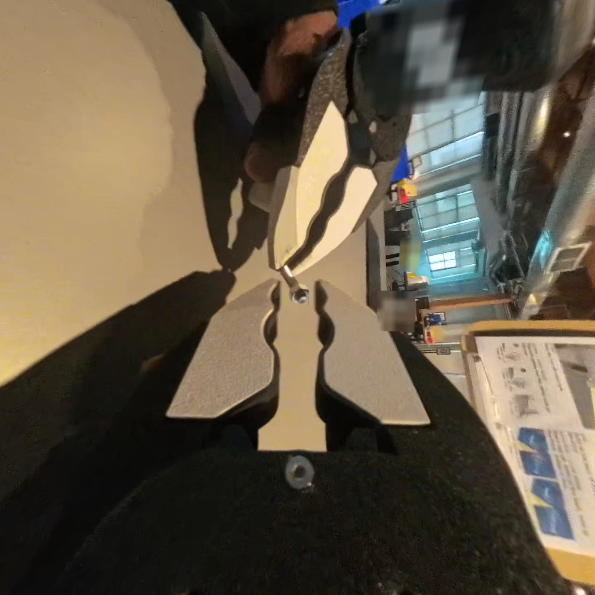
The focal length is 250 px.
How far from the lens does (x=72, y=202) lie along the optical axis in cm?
10.8

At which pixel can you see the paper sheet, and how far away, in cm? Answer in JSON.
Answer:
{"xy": [531, 428], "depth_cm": 37.6}

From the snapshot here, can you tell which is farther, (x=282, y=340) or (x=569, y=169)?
(x=569, y=169)

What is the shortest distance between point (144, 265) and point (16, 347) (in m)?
0.057

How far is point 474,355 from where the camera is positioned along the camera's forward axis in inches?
17.04

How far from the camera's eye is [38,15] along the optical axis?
0.106 meters

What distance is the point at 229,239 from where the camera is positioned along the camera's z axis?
18.6cm

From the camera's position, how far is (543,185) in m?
4.401

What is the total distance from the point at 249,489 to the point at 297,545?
0.46 inches

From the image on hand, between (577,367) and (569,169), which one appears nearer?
(577,367)

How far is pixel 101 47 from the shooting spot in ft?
0.415

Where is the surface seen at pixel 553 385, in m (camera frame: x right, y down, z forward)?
(0.399, 0.138, 0.390)

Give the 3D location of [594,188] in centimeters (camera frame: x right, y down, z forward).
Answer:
(301.1, -110.7, 253.0)

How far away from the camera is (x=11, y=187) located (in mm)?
93

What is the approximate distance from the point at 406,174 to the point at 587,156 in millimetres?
3405

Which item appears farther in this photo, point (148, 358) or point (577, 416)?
point (577, 416)

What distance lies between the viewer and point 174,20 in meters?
0.170

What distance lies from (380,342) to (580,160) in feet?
12.922
